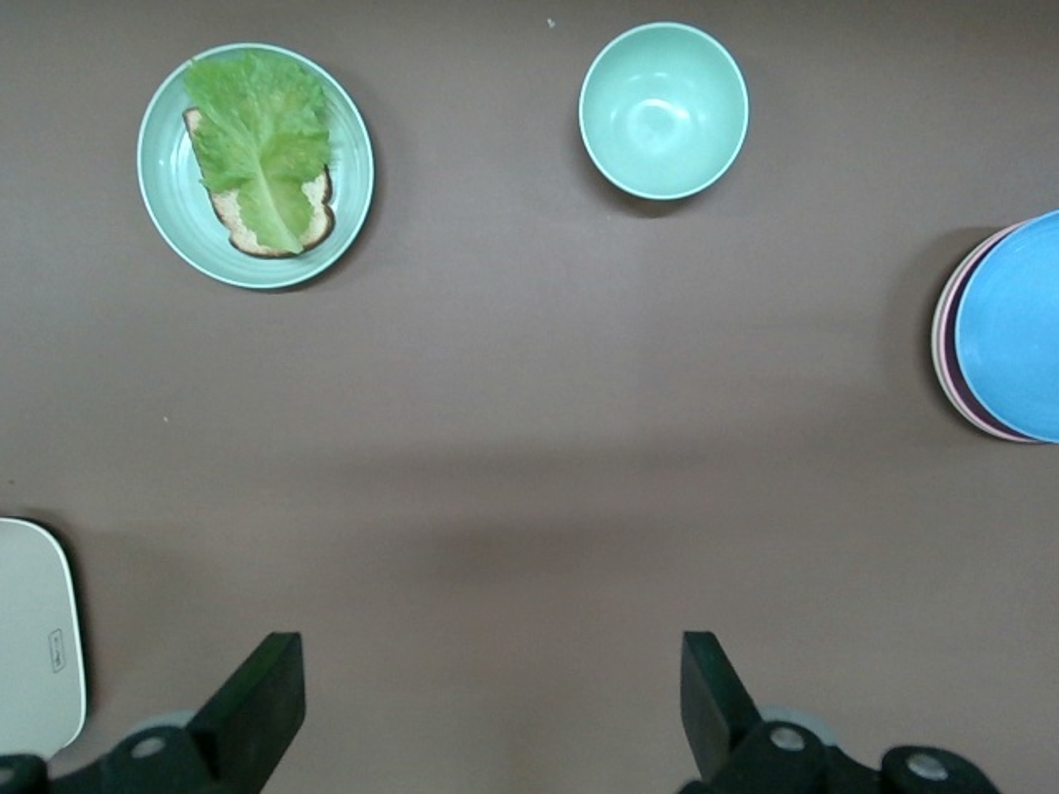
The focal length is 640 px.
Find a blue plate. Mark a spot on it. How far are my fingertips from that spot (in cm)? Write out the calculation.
Where the fingertips would meet: at (494, 646), depth ~ 16.4 cm
Blue plate: at (1010, 306), depth ~ 56.7 cm
Forward = object depth - fingertip depth = 56.7 - 16.4 = 40.3 cm
Right of the fingertips ~ 43.5 cm
Down from the fingertips ~ -14.9 cm
Distance = sqrt(forward**2 + right**2 + down**2) = sqrt(40.3**2 + 43.5**2 + (-14.9)**2) = 61.1 cm
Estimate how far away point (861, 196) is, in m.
0.56
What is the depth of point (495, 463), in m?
0.59
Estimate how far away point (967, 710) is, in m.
0.63
